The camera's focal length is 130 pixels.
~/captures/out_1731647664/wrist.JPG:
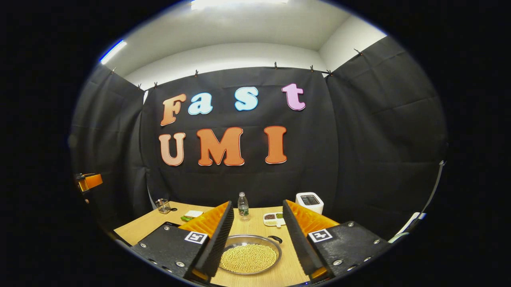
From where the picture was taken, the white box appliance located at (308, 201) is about 55.1 cm away.
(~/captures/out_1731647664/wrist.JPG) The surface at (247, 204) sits 65.0 cm from the camera.
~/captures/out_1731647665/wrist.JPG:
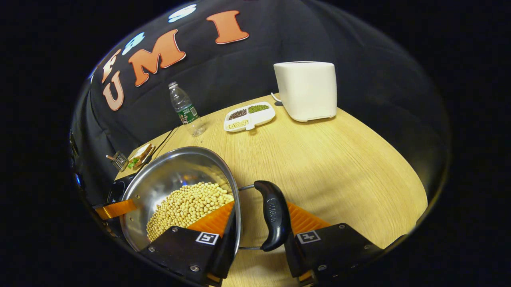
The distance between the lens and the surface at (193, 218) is 14.3 cm.
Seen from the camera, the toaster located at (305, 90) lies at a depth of 21.2 cm.
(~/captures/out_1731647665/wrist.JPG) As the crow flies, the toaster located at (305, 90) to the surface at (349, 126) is 13.2 cm.
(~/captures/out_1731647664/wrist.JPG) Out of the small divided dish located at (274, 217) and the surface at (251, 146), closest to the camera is the small divided dish located at (274, 217).
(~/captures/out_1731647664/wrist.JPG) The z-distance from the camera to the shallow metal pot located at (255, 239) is 40.2 cm.
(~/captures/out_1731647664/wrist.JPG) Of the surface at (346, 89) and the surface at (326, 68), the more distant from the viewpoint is the surface at (326, 68).
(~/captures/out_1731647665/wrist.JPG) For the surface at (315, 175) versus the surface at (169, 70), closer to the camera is the surface at (315, 175).
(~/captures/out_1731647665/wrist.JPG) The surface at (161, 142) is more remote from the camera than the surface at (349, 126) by 23.6 cm.
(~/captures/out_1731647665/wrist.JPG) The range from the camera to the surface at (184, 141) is 39.8 cm.
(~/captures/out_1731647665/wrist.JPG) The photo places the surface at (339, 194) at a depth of 13.0 cm.
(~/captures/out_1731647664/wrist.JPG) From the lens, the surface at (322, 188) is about 89.1 cm away.
